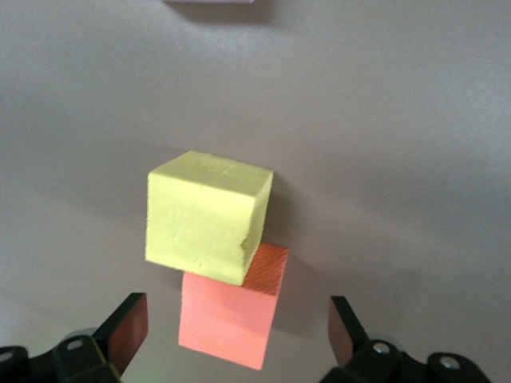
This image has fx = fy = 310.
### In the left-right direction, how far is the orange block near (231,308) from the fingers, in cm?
0.6cm left

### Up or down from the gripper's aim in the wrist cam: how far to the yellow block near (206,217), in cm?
4.9cm up

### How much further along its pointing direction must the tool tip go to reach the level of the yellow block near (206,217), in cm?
1.3cm

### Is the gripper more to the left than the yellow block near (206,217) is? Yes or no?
no

